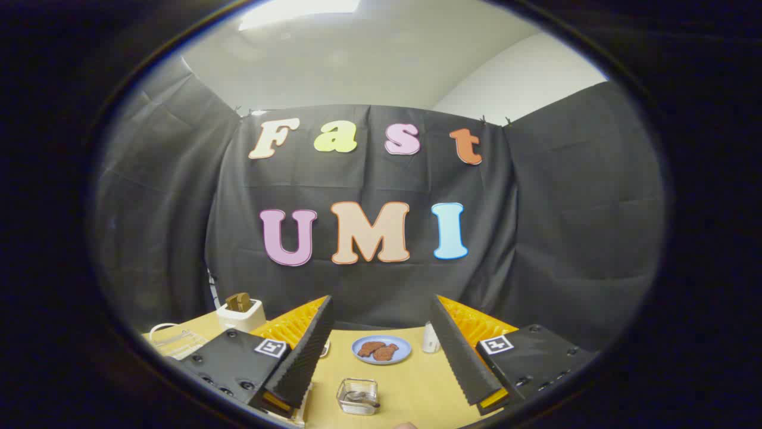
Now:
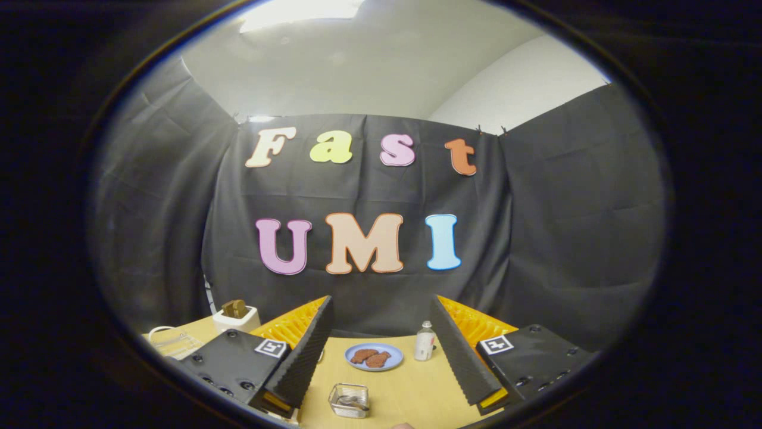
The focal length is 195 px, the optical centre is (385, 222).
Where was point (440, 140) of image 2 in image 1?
[445, 129]
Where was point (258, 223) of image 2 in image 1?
[262, 214]
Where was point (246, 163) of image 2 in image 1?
[250, 155]
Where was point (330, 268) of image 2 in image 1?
[335, 258]
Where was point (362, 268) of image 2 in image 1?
[368, 258]
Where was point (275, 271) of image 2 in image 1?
[280, 262]
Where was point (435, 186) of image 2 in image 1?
[441, 175]
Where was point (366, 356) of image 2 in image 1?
[373, 348]
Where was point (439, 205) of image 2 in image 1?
[445, 194]
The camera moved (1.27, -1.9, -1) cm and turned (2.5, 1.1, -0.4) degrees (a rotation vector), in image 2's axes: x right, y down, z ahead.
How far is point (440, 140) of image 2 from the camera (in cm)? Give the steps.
Same point in image 1: (445, 129)
Lens distortion: too large to triangulate
Estimated depth ≈ 110.1 cm
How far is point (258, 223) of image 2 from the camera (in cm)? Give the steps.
Same point in image 1: (262, 214)
Lens distortion: too large to triangulate
Estimated depth ≈ 84.7 cm
